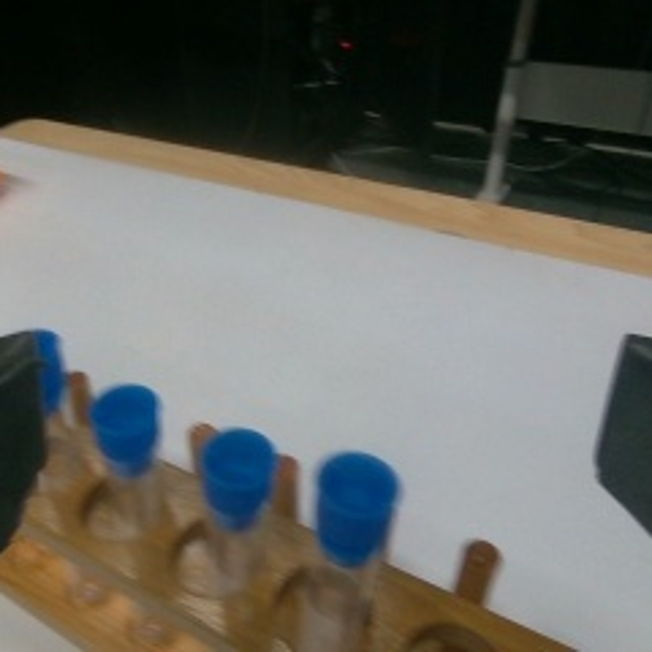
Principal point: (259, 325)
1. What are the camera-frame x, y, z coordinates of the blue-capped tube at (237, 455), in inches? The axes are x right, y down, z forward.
(-0.2, 1.1, 5.0)
